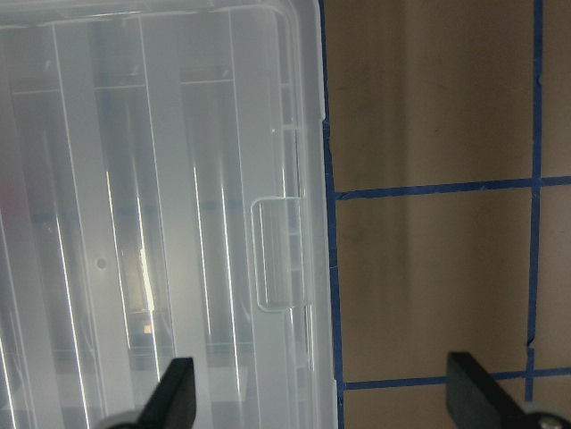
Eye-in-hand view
Operator: Estimate depth: point (x=451, y=362). In cm, please.
Robot: approximately 14.1 cm
Operator: How far away from the viewer does point (x=343, y=335) sit, in cm?
Robot: approximately 50.5 cm
Operator: I'd like the distance from the camera to point (x=445, y=88). In cm, please.
Robot: approximately 45.7 cm
